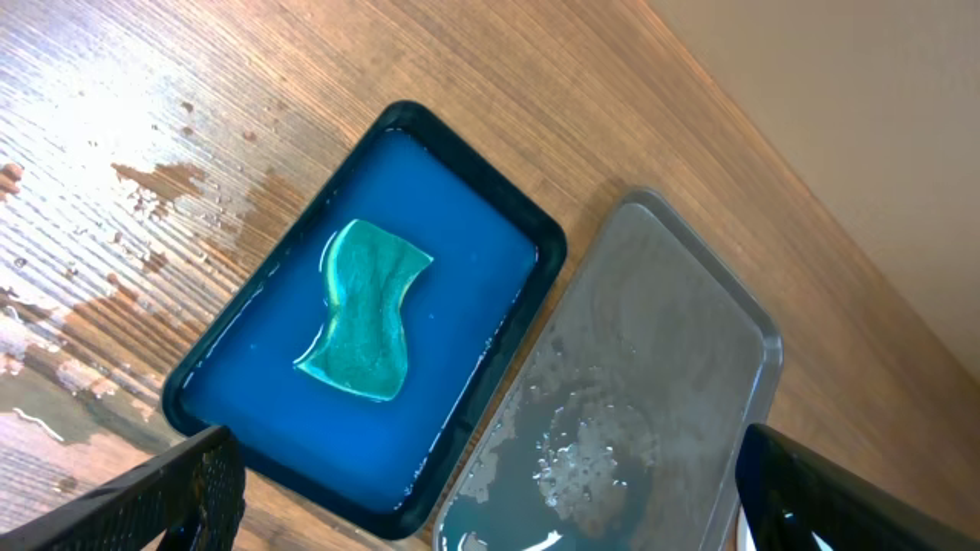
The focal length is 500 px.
1. left/right + up/down from the tool axis to the blue tray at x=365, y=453
Give it in inches.
3.6 inches to the left, then 7.9 inches down.
2. What about the green cloth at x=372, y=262, within 4.6 inches of the jaw tips?
No.
3. What is the forward (approach-axis) distance from the jaw tips to the blue tray in inches?
About 7.6 inches.
